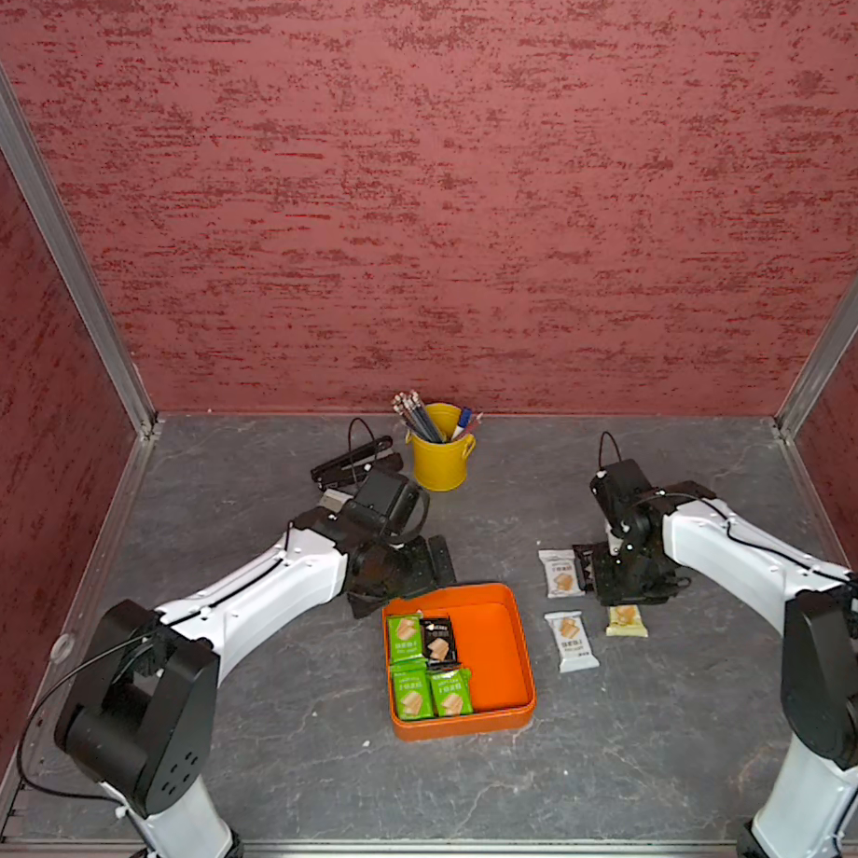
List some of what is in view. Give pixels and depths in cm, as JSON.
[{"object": "white cookie packet front", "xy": [568, 636], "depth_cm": 94.8}, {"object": "black stapler", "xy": [372, 460], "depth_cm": 114.0}, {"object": "pens in cup", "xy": [411, 410], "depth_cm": 101.9}, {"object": "yellow pen cup", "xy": [440, 463], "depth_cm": 109.3}]
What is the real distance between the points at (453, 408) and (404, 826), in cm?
60.6
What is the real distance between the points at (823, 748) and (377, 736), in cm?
53.4
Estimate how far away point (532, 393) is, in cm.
123.3
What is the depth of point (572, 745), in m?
0.868
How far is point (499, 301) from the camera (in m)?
1.077
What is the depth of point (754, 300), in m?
1.079
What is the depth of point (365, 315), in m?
1.098
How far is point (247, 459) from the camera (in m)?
1.182
